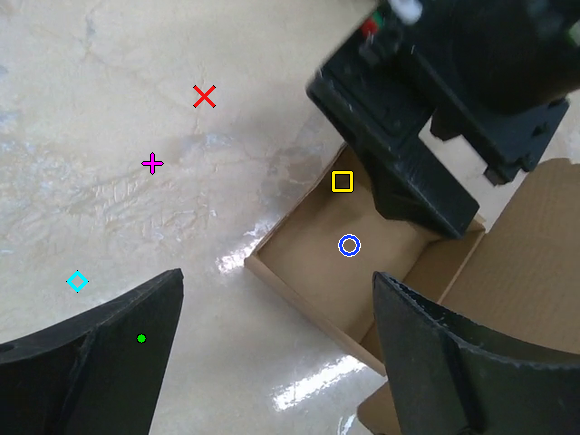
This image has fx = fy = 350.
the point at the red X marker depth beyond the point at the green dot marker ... 16.8 centimetres
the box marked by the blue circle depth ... 26.6 centimetres
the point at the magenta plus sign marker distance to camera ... 25.6 centimetres
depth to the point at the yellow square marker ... 27.7 centimetres
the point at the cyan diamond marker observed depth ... 23.0 centimetres
